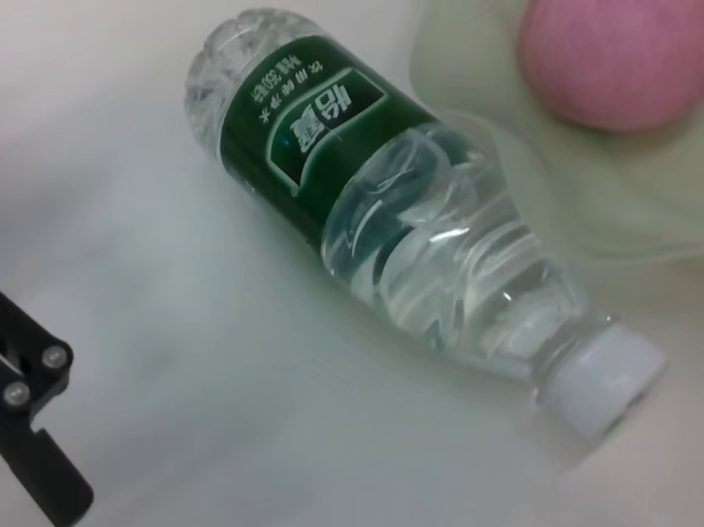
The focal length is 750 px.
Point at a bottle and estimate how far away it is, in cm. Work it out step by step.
Pixel: (403, 205)
Opposite edges: (215, 30), (624, 413)
Size in the image = √((624 - 215)² + (413 - 30)²) = 560 px
Physical size ≈ 17.4 cm
Depth = focal length · physical size / size in the image = 750 · 17.4 / 560 = 23.3 cm
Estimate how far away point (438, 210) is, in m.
0.211
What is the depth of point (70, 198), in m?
0.307
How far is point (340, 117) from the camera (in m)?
0.225
